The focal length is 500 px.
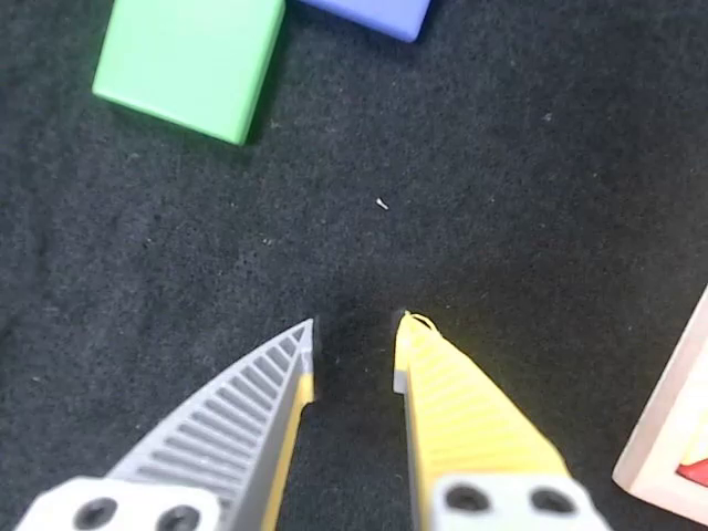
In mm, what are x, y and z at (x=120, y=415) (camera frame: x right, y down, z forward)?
(-59, 41, 134)

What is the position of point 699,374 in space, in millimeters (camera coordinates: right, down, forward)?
(97, 31, 137)

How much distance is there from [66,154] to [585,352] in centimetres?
14.7

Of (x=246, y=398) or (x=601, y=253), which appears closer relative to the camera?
(x=246, y=398)

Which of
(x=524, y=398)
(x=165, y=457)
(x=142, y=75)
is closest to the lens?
(x=165, y=457)

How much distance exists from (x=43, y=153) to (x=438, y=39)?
0.340 feet

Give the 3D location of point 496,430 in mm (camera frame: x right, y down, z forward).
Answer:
(27, 31, 90)

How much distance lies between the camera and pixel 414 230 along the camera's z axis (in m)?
0.134

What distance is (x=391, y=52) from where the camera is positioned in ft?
0.422

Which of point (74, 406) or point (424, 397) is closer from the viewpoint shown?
point (424, 397)

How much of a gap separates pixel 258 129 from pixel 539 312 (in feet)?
0.294

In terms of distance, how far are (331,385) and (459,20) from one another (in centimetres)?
10.1

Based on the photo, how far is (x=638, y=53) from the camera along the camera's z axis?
0.133m

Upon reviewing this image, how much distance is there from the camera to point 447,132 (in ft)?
0.432

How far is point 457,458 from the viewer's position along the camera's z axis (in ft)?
0.276

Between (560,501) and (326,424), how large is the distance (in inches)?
2.94

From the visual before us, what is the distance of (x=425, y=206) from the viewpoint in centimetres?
13.3

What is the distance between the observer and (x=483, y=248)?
0.444 feet

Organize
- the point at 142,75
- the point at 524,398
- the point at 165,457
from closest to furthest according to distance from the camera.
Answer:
the point at 165,457 < the point at 142,75 < the point at 524,398

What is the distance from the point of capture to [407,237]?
0.134m

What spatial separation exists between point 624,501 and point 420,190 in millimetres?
109

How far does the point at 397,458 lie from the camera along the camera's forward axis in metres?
0.140

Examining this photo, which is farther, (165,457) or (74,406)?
(74,406)
